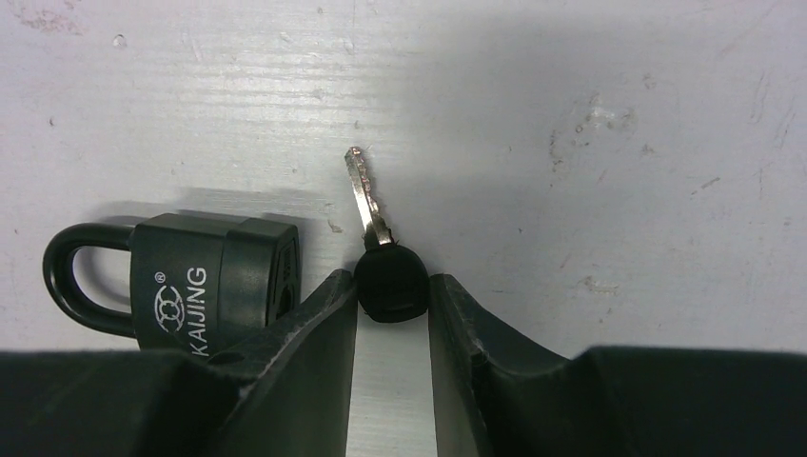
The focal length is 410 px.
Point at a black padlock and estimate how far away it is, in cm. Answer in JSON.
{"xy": [214, 271], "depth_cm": 12.5}
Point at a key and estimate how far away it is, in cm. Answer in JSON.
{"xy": [390, 275], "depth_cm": 14.0}
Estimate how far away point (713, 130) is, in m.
0.131
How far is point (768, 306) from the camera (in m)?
0.147
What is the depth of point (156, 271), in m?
0.127
